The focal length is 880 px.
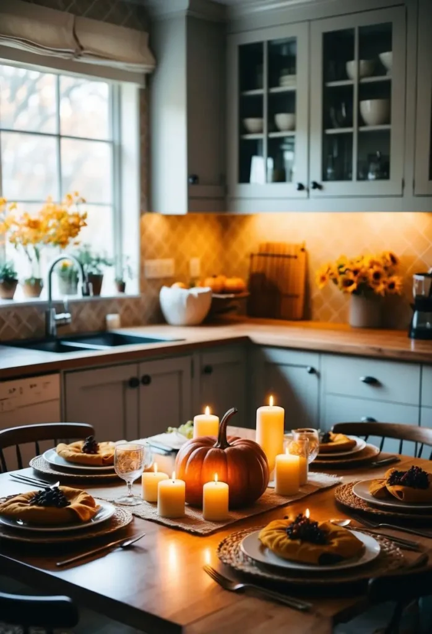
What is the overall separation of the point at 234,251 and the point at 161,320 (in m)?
0.67

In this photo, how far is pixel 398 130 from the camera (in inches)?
159

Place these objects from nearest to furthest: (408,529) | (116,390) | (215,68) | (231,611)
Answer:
(231,611)
(408,529)
(116,390)
(215,68)

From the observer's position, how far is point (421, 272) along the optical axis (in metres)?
4.42

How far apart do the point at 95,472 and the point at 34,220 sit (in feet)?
6.70

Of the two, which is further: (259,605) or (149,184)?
(149,184)

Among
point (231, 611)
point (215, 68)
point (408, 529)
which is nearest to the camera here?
point (231, 611)

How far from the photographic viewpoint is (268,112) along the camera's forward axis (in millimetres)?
4543

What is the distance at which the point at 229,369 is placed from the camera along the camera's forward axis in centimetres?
428

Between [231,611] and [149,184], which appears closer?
[231,611]

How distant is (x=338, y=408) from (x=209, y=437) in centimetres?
196

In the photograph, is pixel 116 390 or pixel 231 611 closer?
pixel 231 611

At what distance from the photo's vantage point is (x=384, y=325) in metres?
4.58

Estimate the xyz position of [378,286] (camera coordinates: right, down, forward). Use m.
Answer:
(0.80, -0.15, 4.38)

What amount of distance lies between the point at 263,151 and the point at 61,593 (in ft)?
10.8

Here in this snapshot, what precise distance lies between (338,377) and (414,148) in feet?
3.58

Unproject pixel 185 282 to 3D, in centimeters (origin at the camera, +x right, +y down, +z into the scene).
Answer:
(-17, -19, 500)

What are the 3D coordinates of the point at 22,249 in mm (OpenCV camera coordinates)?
(-921, -323, 4211)

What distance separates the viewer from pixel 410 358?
3.72 metres

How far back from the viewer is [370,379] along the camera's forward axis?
3861 millimetres

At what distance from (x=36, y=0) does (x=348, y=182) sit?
1673 mm

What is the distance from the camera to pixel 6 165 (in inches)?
162

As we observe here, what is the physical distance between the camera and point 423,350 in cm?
371
